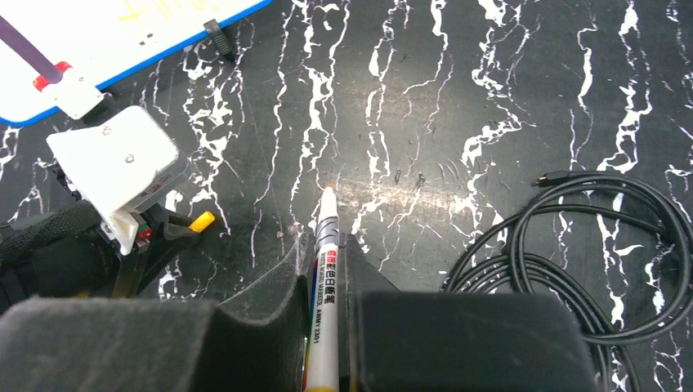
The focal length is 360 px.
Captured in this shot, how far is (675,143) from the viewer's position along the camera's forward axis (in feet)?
1.022

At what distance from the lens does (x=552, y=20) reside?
33.6cm

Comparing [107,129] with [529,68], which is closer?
[107,129]

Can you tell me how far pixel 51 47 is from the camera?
0.308m

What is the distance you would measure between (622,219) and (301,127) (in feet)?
0.975

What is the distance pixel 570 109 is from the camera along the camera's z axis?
32.3 centimetres

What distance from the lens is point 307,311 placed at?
0.356ft

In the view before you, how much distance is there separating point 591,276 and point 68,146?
0.379m

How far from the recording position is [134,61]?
0.333 meters

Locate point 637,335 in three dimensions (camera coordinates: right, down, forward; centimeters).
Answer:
(23.1, 10.8, 27.9)

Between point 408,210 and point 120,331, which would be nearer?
point 120,331

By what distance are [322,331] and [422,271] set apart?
0.226 meters

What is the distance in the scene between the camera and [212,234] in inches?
13.19

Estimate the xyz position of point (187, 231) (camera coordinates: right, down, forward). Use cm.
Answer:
(-13.4, 2.7, 29.7)

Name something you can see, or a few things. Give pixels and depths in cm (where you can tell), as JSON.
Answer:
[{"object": "coiled black cable", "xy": [588, 261]}, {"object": "white marker", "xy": [324, 286], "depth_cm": 12.1}]

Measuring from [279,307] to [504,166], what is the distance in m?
0.299

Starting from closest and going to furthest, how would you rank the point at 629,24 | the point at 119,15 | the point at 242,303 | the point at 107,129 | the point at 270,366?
the point at 270,366 < the point at 242,303 < the point at 107,129 < the point at 119,15 < the point at 629,24

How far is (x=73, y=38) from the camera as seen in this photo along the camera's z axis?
1.011 feet
